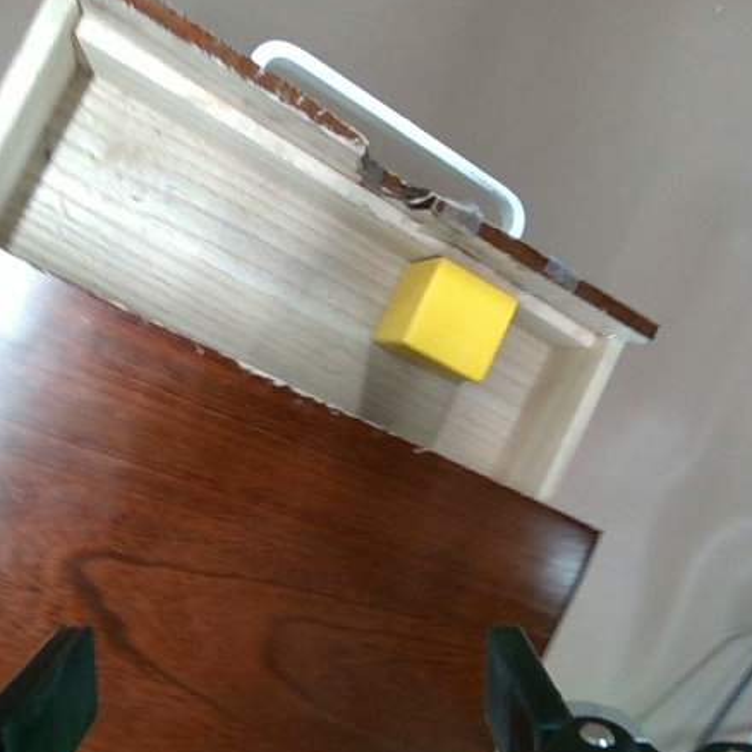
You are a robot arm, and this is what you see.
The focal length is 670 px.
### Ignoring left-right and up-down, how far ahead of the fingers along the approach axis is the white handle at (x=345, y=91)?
18.4 centimeters more.

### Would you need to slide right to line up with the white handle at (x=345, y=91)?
yes

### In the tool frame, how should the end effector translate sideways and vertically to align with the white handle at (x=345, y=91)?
It's 1.6 centimeters right and 20.1 centimeters up in the gripper's frame.

